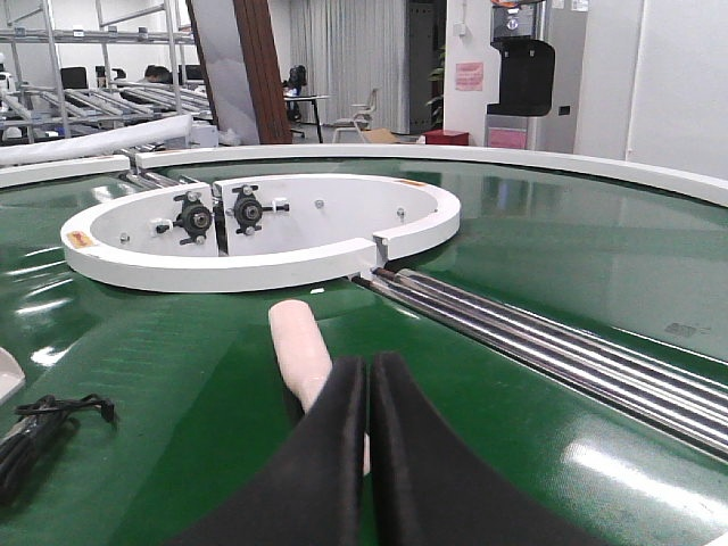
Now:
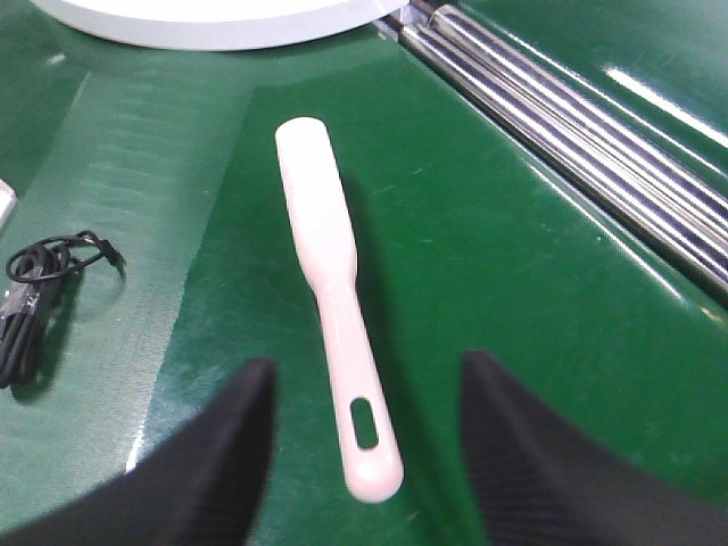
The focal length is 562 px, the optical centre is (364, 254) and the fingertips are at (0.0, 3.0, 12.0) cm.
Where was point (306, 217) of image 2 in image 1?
[289, 348]
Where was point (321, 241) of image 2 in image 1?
[301, 360]
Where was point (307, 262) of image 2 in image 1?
[288, 374]
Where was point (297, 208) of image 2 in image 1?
[283, 347]
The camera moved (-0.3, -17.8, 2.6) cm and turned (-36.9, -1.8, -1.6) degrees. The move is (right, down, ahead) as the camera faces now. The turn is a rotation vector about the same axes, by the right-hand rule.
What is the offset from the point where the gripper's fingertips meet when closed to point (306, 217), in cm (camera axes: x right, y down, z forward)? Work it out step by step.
Match in image 1: (289, 348)
Lens distortion: small
With the camera's turn undone = (289, 348) rotated by (36.9, 1.8, 1.6) degrees = (303, -39)
Disparity in y = -39 - 217 = -256 px
Pixels from centre = -39 - 254 = -293 px
Depth = (focal length · move down - pixels from centre · move ahead) / disparity = (562 · (-17.8) - (-293) · 2.6) / (-256) = (-10003.6 - (-761.8)) / (-256) = -9241.8 / (-256) = 36.1 cm
Right of the camera = (x - centre x) · depth / focal length = (306 - 364) · 36.1 / 562 = -3.7 cm
Down from the camera = (y - centre y) · depth / focal length = (217 - 254) · 36.1 / 562 = -2.4 cm
Offset = (right, down, depth) - fingertips = (-3.7, -2.4, 36.1) - (0.0, 3.0, 12.0) = (-3.7, -5.4, 24.1) cm
Between the fingers? no
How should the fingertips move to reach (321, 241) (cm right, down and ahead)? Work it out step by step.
Match in image 1: (301, 360)
Lens distortion: small
With the camera's turn undone = (301, 360) rotated by (36.9, 1.8, 1.6) degrees = (317, -24)
Disparity in y = -24 - 241 = -265 px
Pixels from centre = -24 - 254 = -278 px
Depth = (focal length · move down - pixels from centre · move ahead) / disparity = (562 · (-17.8) - (-278) · 2.6) / (-265) = (-10003.6 - (-722.8)) / (-265) = -9280.8 / (-265) = 35.0 cm
Right of the camera = (x - centre x) · depth / focal length = (321 - 364) · 35.0 / 562 = -2.7 cm
Down from the camera = (y - centre y) · depth / focal length = (241 - 254) · 35.0 / 562 = -0.8 cm
Offset = (right, down, depth) - fingertips = (-2.7, -0.8, 35.0) - (0.0, 3.0, 12.0) = (-2.7, -3.8, 23.0) cm
Between the fingers? no
